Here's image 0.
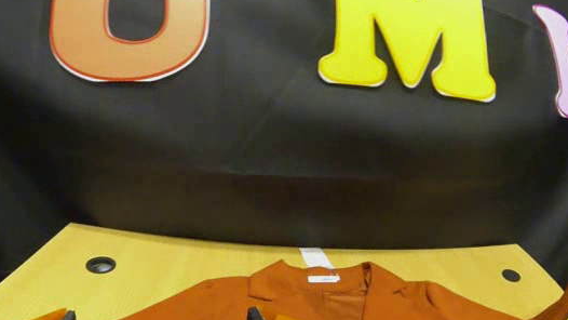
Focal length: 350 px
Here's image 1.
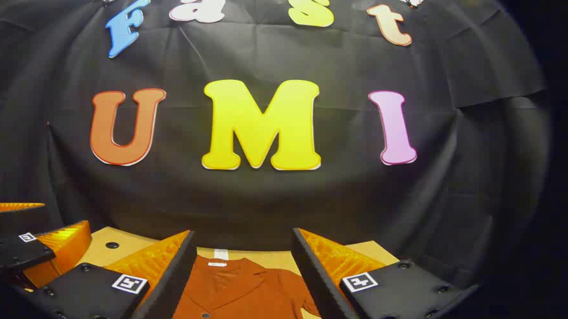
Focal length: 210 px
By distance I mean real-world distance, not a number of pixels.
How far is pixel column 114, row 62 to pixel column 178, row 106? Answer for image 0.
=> Pixel column 114, row 62 and pixel column 178, row 106 sit about 134 mm from each other.
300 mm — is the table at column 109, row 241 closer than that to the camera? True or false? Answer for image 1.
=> false
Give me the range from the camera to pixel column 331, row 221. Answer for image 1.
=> In camera coordinates, pixel column 331, row 221 has a depth of 683 mm.
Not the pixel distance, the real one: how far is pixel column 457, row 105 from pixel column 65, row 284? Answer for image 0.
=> distance from pixel column 457, row 105 to pixel column 65, row 284 is roughly 724 mm
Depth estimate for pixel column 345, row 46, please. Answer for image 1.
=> The camera is separated from pixel column 345, row 46 by 669 mm.
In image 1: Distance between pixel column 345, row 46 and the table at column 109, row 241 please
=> The vector from pixel column 345, row 46 to the table at column 109, row 241 has a length of 1235 mm.
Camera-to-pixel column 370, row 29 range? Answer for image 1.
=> The camera is separated from pixel column 370, row 29 by 691 mm.
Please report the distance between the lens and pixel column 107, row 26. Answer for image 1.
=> Relative to the camera, pixel column 107, row 26 sits at a depth of 466 mm.
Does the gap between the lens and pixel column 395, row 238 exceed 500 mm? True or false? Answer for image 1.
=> true
